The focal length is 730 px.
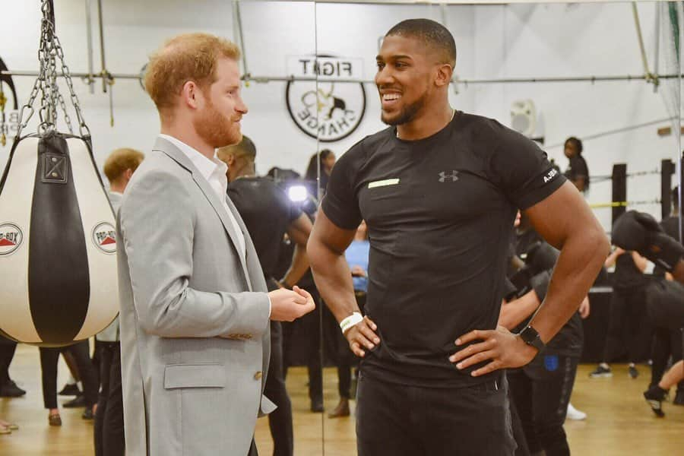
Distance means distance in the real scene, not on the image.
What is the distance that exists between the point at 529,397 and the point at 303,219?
1.16 meters

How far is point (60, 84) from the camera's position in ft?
12.2

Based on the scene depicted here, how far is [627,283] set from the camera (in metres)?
3.67

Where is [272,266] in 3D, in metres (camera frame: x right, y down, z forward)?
(-0.28, 0.15, 2.91)

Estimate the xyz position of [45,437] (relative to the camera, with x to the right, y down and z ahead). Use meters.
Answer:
(-1.46, 1.03, 3.56)

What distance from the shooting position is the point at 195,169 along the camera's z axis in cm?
141

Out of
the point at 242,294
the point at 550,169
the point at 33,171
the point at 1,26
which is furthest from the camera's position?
the point at 1,26

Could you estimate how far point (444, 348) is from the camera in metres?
1.63

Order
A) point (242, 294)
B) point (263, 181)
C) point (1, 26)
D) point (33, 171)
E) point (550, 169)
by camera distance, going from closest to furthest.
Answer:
1. point (242, 294)
2. point (550, 169)
3. point (33, 171)
4. point (263, 181)
5. point (1, 26)

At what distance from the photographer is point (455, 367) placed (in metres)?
1.62

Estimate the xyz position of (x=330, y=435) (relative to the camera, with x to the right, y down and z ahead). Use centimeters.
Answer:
(-6, 104, 365)

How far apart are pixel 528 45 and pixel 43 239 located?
2606 millimetres

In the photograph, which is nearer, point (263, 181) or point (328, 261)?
point (328, 261)

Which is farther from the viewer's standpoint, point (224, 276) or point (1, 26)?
point (1, 26)

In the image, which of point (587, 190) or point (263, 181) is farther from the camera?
point (587, 190)

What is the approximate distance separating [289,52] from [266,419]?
1824mm

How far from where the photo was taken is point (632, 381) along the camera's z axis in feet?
12.2

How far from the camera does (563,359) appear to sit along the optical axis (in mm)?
2668

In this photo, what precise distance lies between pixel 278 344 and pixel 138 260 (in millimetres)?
1618

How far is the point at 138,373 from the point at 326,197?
2.54 feet

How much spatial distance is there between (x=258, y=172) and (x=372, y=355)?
6.70ft

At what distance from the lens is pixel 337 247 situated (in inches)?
80.2

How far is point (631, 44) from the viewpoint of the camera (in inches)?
143
